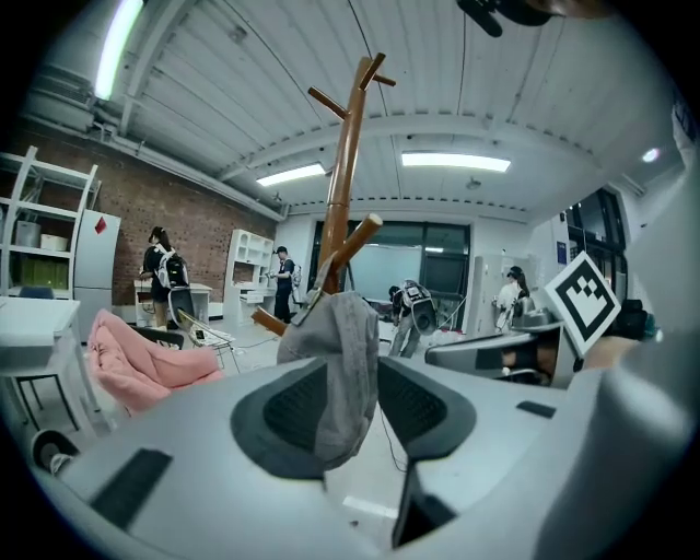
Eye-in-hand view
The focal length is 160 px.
Compare the depth of pixel <369, 177> and pixel <317, 340>. Which is farther? Reply in plain English. Pixel <369, 177> is deeper.
Which one is deeper in the image, pixel <283, 173> or pixel <283, 282>? Reply in plain English. Farther: pixel <283, 282>
Quick one: pixel <491, 329> nearer the lens than pixel <417, 271>? Reply YES or NO. YES
